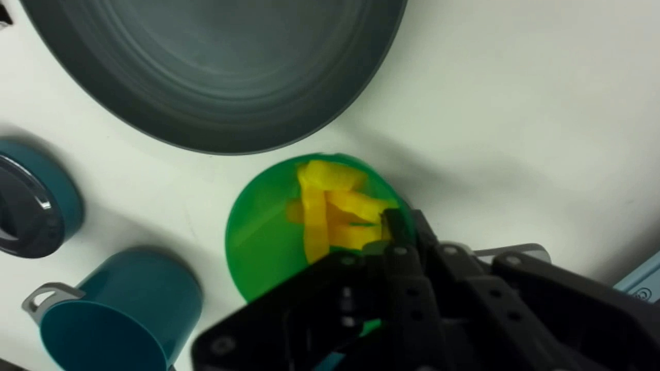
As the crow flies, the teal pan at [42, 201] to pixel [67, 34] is 0.139 metres.
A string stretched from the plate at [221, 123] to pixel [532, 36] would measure 0.220 metres.
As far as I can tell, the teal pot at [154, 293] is 0.316 metres from the camera.
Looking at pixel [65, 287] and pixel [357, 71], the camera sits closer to pixel [357, 71].
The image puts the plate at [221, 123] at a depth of 0.279 metres.
